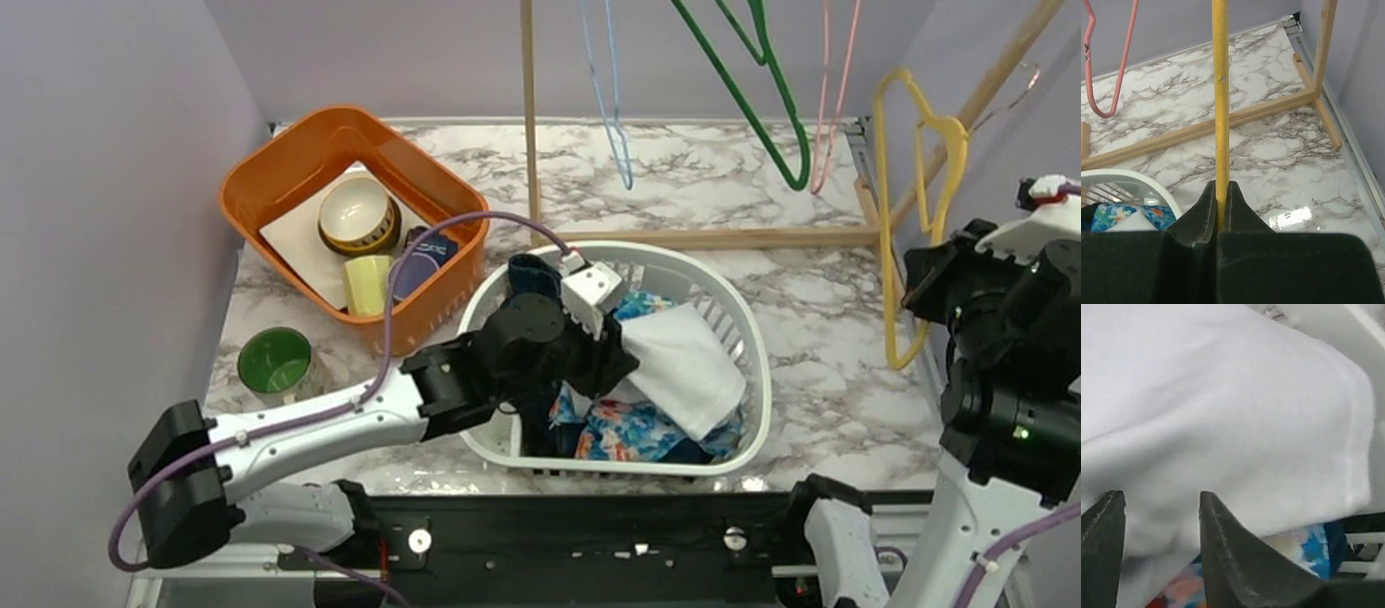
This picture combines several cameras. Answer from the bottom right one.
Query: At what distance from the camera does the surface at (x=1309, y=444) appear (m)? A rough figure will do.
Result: Approx. 0.20m
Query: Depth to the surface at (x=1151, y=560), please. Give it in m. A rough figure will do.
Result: Approx. 0.18m
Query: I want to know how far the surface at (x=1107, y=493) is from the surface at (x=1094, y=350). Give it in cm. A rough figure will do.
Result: Approx. 7cm
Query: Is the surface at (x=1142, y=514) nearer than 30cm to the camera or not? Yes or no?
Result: Yes
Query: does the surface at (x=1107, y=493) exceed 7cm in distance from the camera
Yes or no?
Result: Yes
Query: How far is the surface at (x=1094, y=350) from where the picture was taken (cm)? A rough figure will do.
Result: Approx. 18cm
